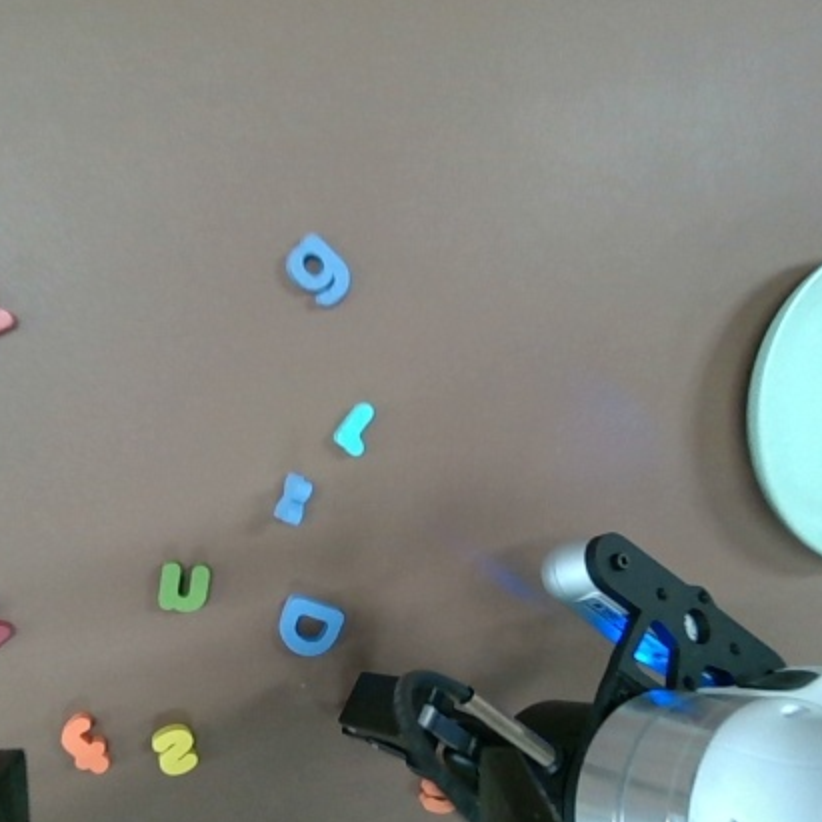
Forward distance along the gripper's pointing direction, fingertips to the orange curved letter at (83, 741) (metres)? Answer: About 0.215 m along the axis.
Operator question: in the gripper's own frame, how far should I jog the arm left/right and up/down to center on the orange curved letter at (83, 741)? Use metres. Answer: It's 0.101 m to the left and 0.091 m down.
